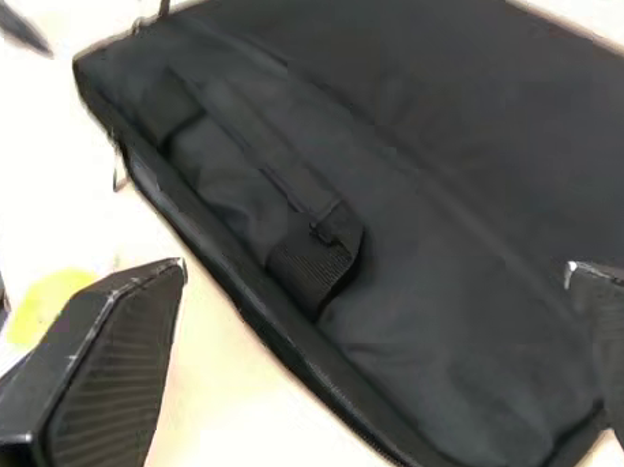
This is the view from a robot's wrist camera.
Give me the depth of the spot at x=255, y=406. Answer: Approx. 23.5 cm
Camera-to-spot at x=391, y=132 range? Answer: Approx. 31.4 cm
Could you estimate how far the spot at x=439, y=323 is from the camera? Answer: Approx. 23.5 cm
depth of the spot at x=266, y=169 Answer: Approx. 30.0 cm
